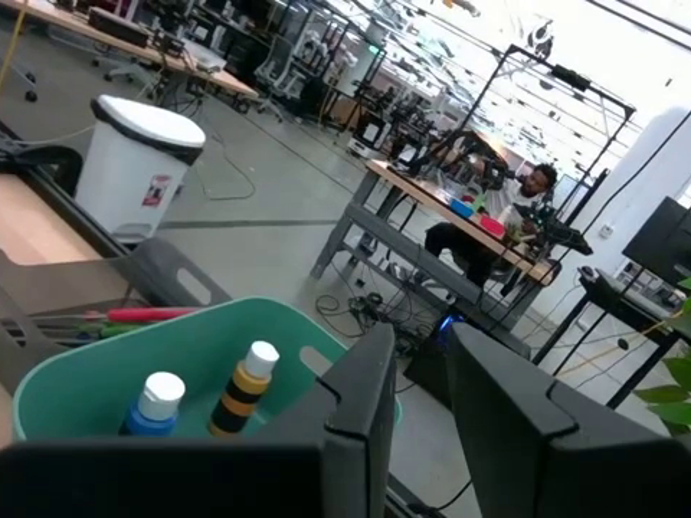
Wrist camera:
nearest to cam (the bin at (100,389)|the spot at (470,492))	bin at (100,389)
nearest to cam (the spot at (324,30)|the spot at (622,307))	spot at (622,307)
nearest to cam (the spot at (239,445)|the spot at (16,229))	spot at (239,445)
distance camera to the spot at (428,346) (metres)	2.47
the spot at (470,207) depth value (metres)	2.70
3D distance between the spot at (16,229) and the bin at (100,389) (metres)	0.35
